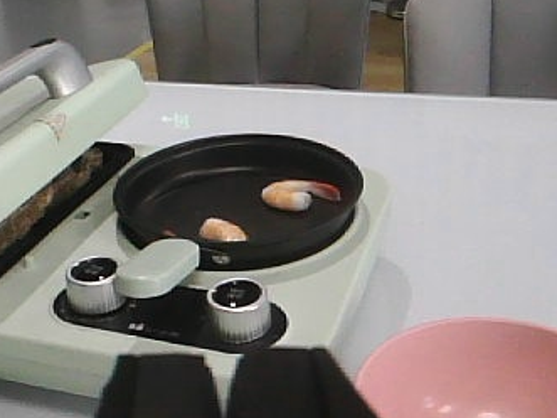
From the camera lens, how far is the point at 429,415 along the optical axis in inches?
16.97

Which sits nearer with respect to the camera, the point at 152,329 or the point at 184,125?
the point at 152,329

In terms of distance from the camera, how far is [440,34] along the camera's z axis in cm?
125.2

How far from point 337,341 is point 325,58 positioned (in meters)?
1.404

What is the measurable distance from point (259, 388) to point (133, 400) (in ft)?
0.051

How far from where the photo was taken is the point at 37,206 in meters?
0.522

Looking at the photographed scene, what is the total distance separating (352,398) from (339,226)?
40.9 centimetres

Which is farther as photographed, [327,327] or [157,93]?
[157,93]

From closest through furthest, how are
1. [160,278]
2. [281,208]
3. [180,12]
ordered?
[160,278] < [281,208] < [180,12]

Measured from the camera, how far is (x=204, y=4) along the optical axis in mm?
1780

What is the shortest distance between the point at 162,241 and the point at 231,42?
142.8 cm

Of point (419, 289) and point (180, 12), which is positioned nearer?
point (419, 289)

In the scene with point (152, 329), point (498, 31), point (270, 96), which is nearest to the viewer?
point (152, 329)

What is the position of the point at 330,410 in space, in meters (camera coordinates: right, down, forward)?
(0.006, 0.023, 0.095)

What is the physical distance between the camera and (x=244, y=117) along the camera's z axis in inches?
34.07

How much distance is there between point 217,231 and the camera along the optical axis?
51.1 cm

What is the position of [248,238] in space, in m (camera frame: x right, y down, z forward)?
(-0.019, 0.018, 0.516)

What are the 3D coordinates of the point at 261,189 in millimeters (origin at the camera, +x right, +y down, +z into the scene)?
(-12, -14, 587)

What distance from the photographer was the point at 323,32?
1.760m

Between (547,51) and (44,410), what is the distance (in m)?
1.044

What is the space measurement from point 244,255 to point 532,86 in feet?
3.107

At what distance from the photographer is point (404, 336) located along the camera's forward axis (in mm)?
427

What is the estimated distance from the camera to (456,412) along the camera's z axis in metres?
0.436
